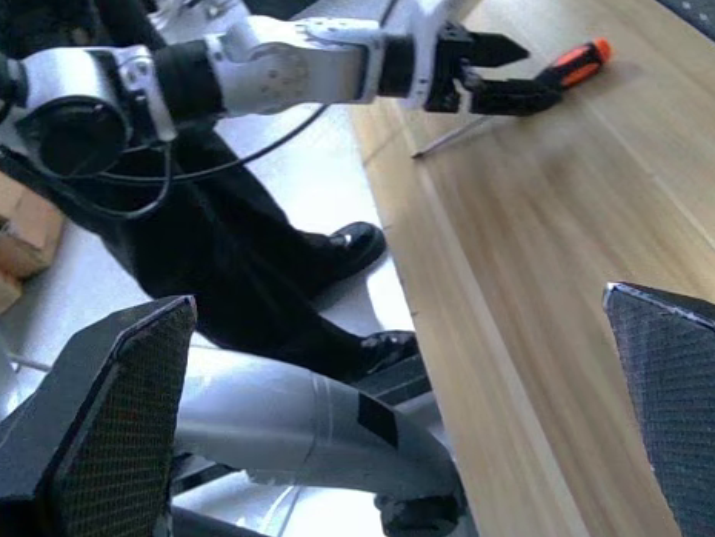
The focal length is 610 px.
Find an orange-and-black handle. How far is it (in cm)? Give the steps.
Pixel: (578, 63)
Edge pixels: (545, 84), (610, 45)
Size in the image = √((610 − 545)² + (84 − 45)²) = 76 px
Actual size ≈ 6.0 cm
Depth = focal length × actual size / size in the image = 610 × 6.0 / 76 = 48.2 cm
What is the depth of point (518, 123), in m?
0.513
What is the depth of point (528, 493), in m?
0.334
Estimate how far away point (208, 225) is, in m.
0.911
